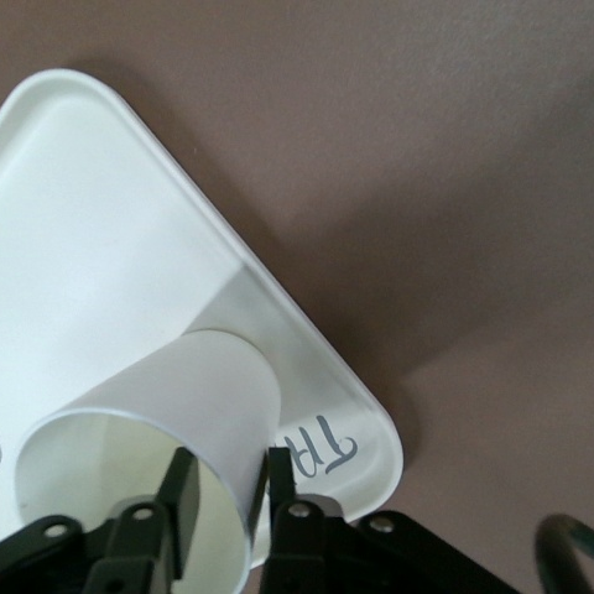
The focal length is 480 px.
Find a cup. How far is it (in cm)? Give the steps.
Position in the image: (203, 395)
Edge pixels: (33, 429), (259, 474)
Span in pixels = √((259 − 33)² + (474 − 429)²) = 230 px
True span ≈ 6.5 cm
Depth = focal length × true span ÷ span in pixels = 480 × 6.5 ÷ 230 = 13.6 cm
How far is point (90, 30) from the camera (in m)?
0.181
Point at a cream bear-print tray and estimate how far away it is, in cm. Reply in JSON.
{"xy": [71, 250], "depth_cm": 20.8}
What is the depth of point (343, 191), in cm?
17.6
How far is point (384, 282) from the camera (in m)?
0.183
